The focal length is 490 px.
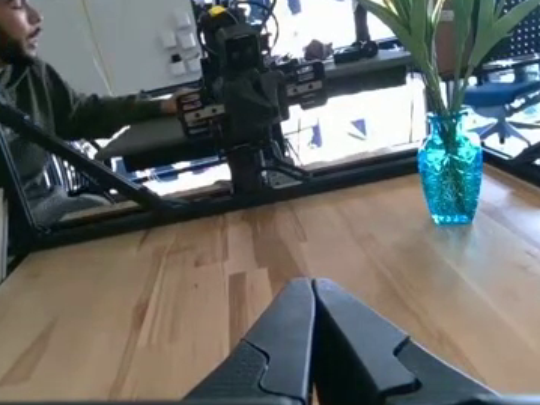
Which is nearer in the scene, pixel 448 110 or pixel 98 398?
pixel 98 398

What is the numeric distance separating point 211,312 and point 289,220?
0.765 ft

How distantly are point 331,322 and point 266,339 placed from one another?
0.014 meters

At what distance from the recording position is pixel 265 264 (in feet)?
1.840

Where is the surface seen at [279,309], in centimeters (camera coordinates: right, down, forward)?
(0.2, 1.9, 8.7)

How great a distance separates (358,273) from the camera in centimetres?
50.2

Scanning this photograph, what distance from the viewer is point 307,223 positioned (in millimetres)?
657

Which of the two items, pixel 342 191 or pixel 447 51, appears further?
pixel 342 191

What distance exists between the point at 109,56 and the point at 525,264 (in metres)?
3.111

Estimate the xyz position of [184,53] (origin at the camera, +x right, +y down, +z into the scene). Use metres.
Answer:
(-0.558, -0.969, 3.200)

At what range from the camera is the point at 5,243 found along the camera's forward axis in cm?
70.2

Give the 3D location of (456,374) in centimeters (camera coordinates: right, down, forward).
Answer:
(2.5, 2.3, 6.4)

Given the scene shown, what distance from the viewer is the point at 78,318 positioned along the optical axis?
1.706 feet

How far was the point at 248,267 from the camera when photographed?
0.564 metres

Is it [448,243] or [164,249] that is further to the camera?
[164,249]

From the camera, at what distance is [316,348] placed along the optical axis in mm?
85

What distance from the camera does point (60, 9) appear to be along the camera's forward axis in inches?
118.06

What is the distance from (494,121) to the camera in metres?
3.537

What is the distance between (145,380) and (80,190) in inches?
20.82

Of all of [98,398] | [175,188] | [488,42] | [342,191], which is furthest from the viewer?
[175,188]

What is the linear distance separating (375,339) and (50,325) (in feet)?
1.695

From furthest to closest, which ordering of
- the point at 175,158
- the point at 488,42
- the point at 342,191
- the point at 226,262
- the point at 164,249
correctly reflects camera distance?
1. the point at 175,158
2. the point at 342,191
3. the point at 164,249
4. the point at 226,262
5. the point at 488,42

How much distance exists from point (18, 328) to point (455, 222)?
1.663 feet
